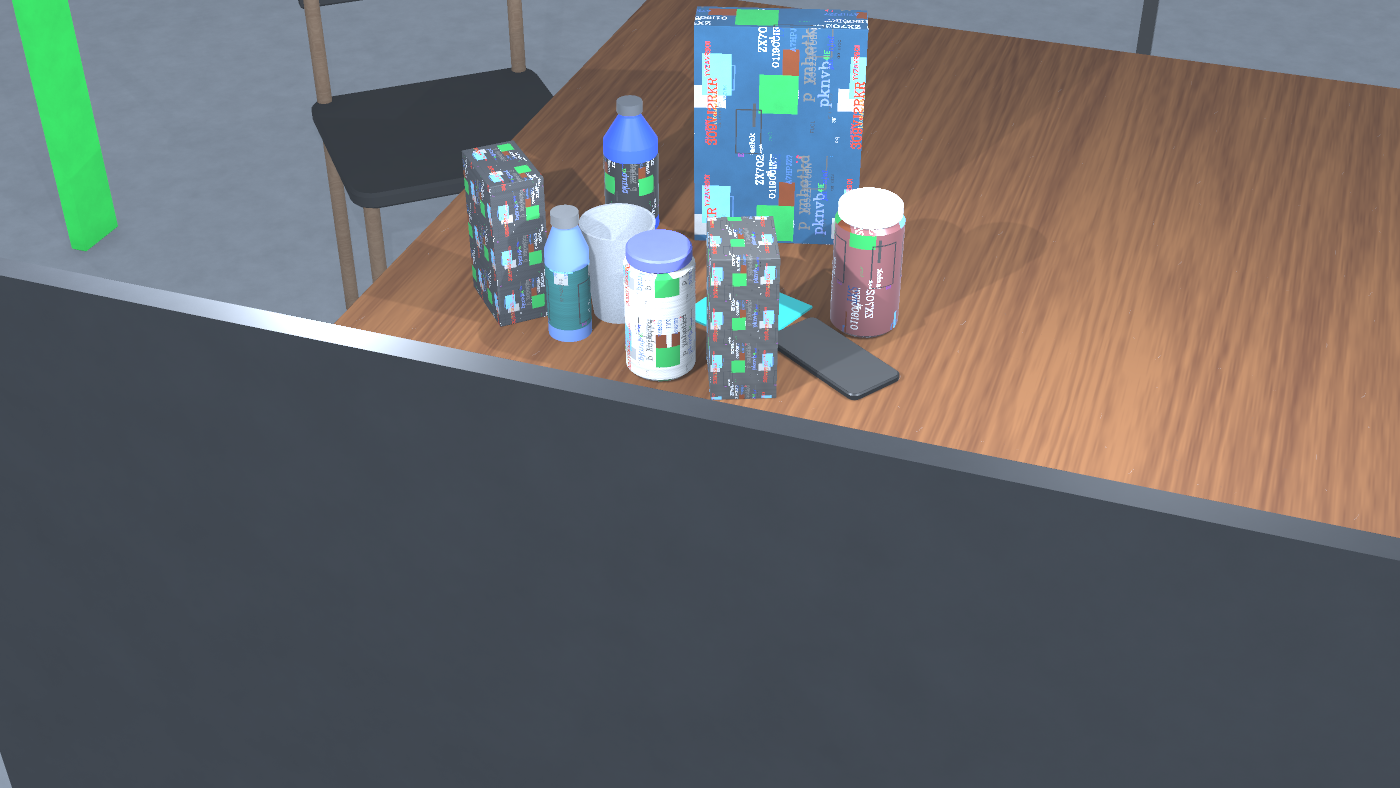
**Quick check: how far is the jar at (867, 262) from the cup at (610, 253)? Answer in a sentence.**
The distance is about 0.27 m.

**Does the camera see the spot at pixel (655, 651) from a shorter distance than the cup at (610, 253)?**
yes

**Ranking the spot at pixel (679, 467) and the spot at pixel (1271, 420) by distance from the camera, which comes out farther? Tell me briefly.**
The spot at pixel (1271, 420), by depth.

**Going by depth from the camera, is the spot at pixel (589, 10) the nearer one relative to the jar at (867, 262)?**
no

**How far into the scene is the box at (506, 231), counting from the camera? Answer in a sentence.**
Its depth is about 1.84 m.

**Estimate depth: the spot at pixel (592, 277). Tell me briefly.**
1.88 m, roughly.

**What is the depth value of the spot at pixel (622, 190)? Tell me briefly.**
Somewhere near 2.03 m.

